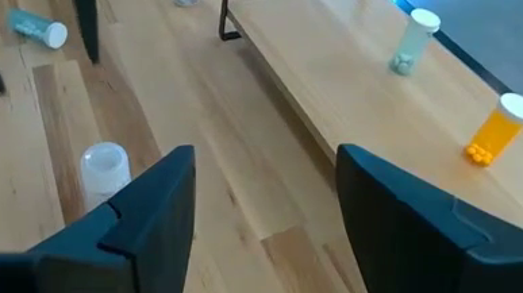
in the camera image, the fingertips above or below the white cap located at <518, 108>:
below
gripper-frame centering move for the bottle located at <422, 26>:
right: 0.159 metres, down: 0.030 metres
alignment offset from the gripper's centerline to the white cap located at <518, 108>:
right: 0.198 metres, down: 0.070 metres
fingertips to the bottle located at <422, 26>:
0.331 metres
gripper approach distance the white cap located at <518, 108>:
0.196 metres
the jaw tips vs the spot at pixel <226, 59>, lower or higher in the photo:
lower
